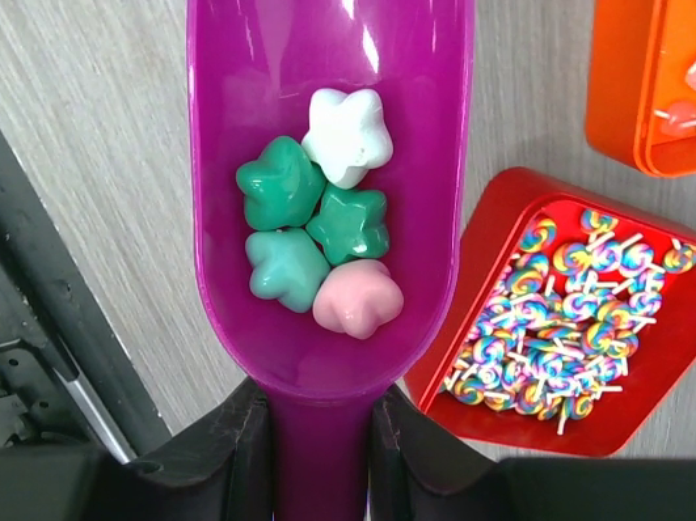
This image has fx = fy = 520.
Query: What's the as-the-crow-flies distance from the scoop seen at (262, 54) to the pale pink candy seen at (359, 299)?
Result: Approx. 0.061 m
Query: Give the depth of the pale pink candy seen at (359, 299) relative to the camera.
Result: Approx. 0.126 m
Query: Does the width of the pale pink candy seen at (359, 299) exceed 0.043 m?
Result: No
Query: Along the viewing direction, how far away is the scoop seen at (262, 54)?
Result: Approx. 0.118 m
